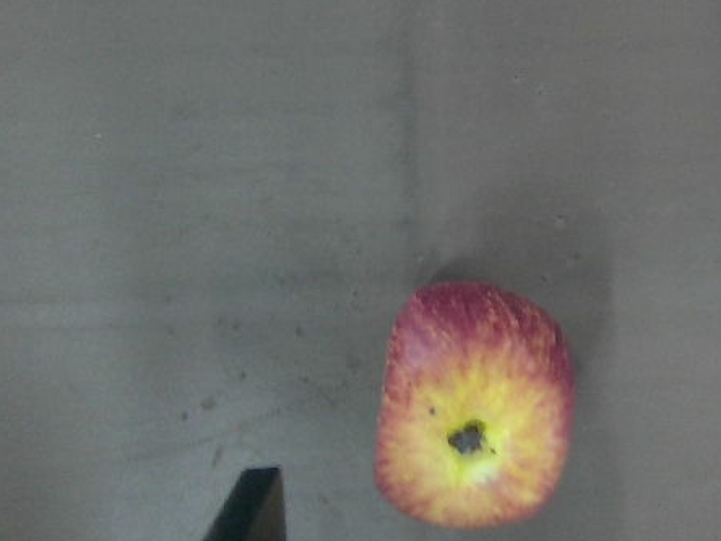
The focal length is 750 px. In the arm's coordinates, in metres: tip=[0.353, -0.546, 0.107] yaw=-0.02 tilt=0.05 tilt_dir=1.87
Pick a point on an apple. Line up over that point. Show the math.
Apple: pixel (476, 393)
Where the gripper would land: (501, 421)
Gap right in the picture ≈ -0.007 m
Gap up in the picture ≈ 0.008 m
Picture right, in the arm's axes = (cos(yaw), sin(yaw)) = (cos(-0.02), sin(-0.02)) = (1.000, -0.020)
Picture up, in the arm's axes = (-sin(yaw), cos(yaw)) = (0.020, 1.000)
Move = gap right × picture right + gap up × picture up = -0.007 × (1.000, -0.020) + 0.008 × (0.020, 1.000) = (-0.007, 0.008) m
Target = tip + move = (0.353, -0.546) + (-0.007, 0.008) = (0.346, -0.538) m
Length of the move = √((-0.007)² + 0.008²) = 0.011 m
Lined up to begin with (within 0.02 m)? 0.011 < 0.02, so yes
